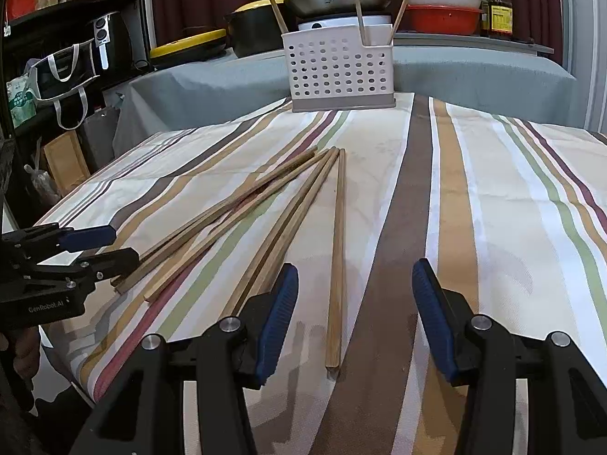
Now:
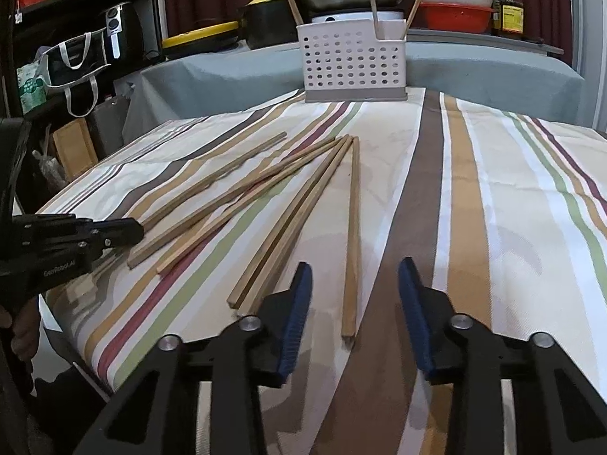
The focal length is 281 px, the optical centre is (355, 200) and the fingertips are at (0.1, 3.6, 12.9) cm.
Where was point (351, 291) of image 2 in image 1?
[335, 319]
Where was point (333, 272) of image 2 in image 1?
[317, 298]
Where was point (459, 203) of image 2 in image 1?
[448, 218]
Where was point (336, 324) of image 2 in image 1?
[320, 354]
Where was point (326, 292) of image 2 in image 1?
[310, 319]
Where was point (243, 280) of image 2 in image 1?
[228, 307]
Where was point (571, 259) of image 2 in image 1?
[564, 276]
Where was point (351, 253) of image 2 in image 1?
[335, 277]
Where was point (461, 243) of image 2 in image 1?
[449, 263]
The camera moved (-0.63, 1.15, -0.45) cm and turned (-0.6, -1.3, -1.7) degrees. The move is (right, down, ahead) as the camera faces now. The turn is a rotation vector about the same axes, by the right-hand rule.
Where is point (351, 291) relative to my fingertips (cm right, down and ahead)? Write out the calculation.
Match in image 1: (335, 319)
Lens distortion: too large to triangulate
Depth ≈ 13.9 cm
Right of the camera ≈ -0.2 cm
Down from the camera ≈ 4.7 cm
From the fingertips = (right, down, depth) - fingertips = (-0.2, 4.7, 13.9) - (0.1, 3.6, 12.9) = (-0.3, 1.1, 1.0) cm
Between the fingers? maybe
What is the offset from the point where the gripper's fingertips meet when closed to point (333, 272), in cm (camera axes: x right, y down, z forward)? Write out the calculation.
Match in image 1: (317, 298)
Lens distortion: too large to triangulate
Depth ≈ 15.4 cm
Right of the camera = (x - centre x) × depth / focal length = (333 - 355) × 15.4 / 281 = -1.2 cm
Down from the camera = (y - centre y) × depth / focal length = (272 - 200) × 15.4 / 281 = 3.9 cm
From the fingertips = (right, down, depth) - fingertips = (-1.2, 3.9, 15.4) - (0.1, 3.6, 12.9) = (-1.3, 0.3, 2.5) cm
Between the fingers? no
